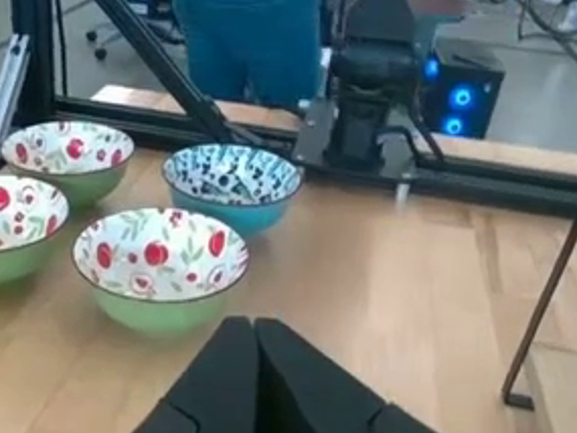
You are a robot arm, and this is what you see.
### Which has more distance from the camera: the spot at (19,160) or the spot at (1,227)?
spot at (19,160)

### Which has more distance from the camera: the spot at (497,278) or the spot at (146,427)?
spot at (497,278)

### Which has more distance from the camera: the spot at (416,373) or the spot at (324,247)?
spot at (324,247)

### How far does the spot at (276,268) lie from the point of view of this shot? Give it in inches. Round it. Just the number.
22

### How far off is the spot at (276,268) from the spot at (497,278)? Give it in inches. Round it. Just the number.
7

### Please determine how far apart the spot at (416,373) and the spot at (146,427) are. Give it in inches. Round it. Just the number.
17

